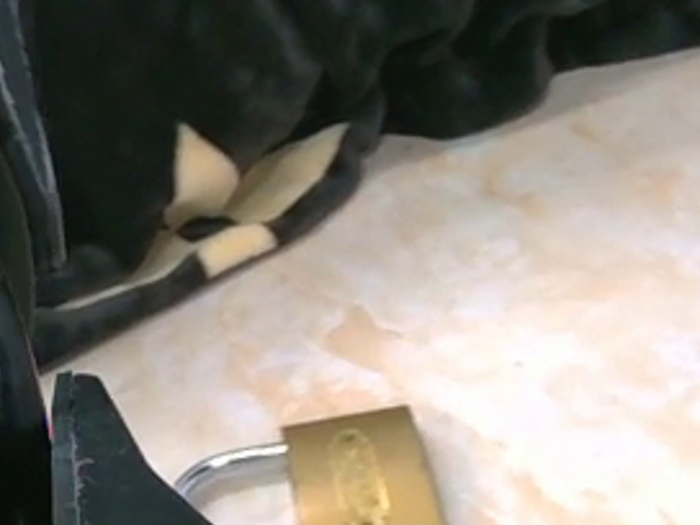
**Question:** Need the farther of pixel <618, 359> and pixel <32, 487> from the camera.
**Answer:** That would be pixel <618, 359>.

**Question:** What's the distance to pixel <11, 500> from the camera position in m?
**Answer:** Close to 0.095 m.

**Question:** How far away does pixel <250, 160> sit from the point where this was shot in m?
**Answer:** Roughly 0.535 m from the viewpoint.

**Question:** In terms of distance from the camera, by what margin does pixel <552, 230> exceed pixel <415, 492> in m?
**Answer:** Close to 0.116 m.

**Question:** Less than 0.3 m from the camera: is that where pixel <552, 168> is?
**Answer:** Nope

